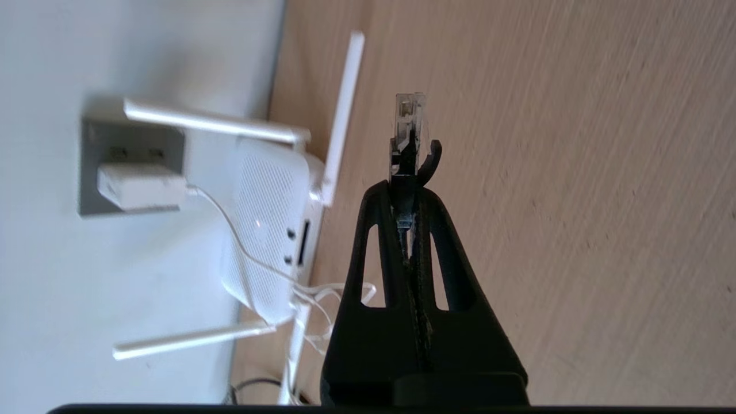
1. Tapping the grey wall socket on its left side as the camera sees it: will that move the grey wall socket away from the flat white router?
no
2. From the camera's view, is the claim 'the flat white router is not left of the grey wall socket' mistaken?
no
